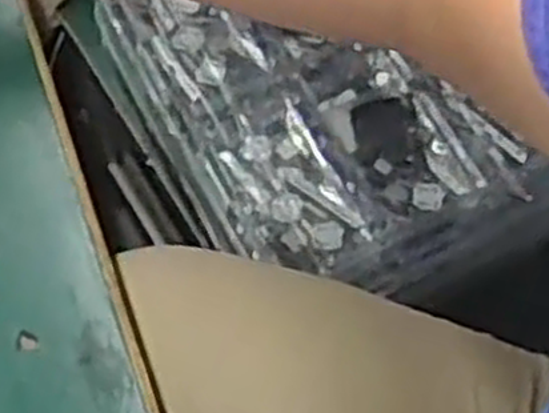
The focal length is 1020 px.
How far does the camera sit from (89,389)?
43.3cm

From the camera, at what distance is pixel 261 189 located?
72.5 cm

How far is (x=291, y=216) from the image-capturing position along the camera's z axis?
71.6cm

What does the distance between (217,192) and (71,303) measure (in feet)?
0.93

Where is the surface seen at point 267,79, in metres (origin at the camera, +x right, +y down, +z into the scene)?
(-0.006, -0.090, 0.741)

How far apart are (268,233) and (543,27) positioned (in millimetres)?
401

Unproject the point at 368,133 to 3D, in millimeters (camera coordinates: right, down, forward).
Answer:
(65, -50, 729)

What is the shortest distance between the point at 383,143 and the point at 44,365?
35.8cm

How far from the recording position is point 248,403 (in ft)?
1.88

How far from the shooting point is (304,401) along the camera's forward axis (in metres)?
0.57

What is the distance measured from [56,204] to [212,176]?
266 millimetres

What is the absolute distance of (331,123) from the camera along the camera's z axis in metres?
0.73

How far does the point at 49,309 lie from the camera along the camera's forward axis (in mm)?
447

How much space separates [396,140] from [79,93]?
1.517 ft

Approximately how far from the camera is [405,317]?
629mm

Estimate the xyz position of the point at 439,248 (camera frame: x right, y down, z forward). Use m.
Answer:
(0.111, 0.029, 0.703)

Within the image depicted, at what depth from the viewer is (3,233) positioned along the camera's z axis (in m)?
0.46

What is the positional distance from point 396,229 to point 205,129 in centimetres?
15.4
